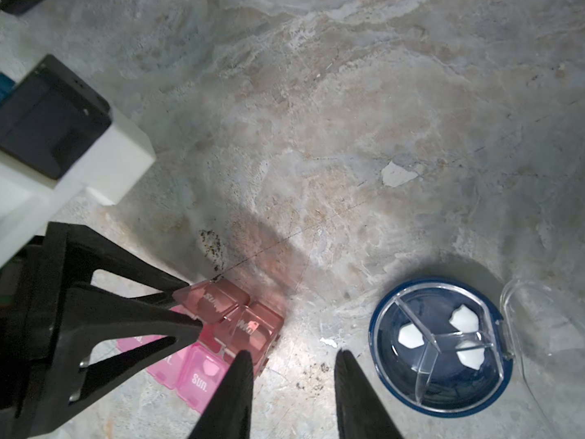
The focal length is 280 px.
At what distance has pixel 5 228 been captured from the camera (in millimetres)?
101

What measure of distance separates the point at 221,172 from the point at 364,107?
0.11m

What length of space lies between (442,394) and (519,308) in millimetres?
65

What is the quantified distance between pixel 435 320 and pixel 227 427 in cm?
14.1

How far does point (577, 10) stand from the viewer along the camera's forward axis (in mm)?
150

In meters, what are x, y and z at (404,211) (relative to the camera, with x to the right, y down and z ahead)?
(0.070, -0.005, 0.176)

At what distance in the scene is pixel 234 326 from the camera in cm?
18.6

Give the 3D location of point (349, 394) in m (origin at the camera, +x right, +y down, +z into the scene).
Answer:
(0.015, 0.043, 0.076)

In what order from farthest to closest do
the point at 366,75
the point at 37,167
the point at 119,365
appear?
the point at 366,75
the point at 119,365
the point at 37,167

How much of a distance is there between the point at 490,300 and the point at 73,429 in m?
0.35

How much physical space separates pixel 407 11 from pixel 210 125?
0.15m

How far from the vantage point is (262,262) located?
199 millimetres

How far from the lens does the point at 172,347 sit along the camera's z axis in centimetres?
16.6

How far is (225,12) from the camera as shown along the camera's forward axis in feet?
0.64

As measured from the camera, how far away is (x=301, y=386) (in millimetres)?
198

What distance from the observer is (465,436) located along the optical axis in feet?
0.58

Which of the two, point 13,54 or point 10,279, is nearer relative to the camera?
point 10,279

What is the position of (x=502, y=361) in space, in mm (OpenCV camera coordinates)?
(118, 74, 161)

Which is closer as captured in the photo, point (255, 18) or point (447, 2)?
point (447, 2)

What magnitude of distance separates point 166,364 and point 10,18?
1.058ft

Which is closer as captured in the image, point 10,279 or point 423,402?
point 10,279

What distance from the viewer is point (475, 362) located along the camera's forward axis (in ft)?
0.53

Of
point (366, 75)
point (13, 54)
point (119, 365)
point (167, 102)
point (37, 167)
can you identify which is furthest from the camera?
point (13, 54)
